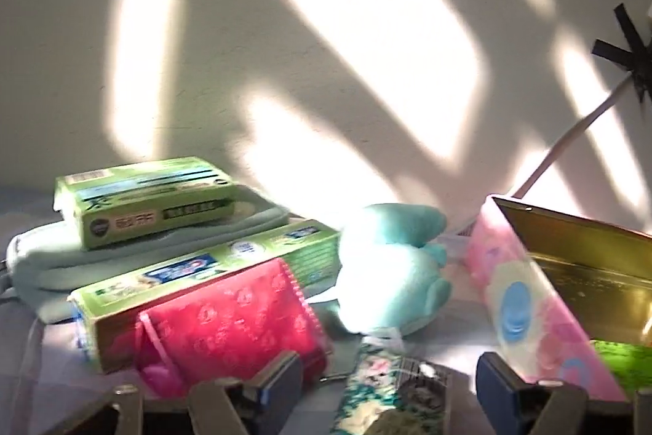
If some code reports x(the teal soft toy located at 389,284) > x(the green Dofi packet located at 635,365) for this photo, which way across the image, left or right, does its x-axis run?
[A] right [B] left
=> B
If you convert top-origin pixel y to y-up coordinates using y' = height - y, which has the smaller y', the green Dofi packet located at 635,365 or the teal soft toy?
[A] the teal soft toy [B] the green Dofi packet
=> B
If you rotated this photo by 180 degrees, would the teal soft toy be the higher of the two, compared with the green Dofi packet located at 635,365?
[A] yes [B] no
=> B
If an outpainting tool extended the scene outward past the teal soft toy, away from the green Dofi packet located at 635,365, which border would grow, left or right?
[A] left [B] right
=> A
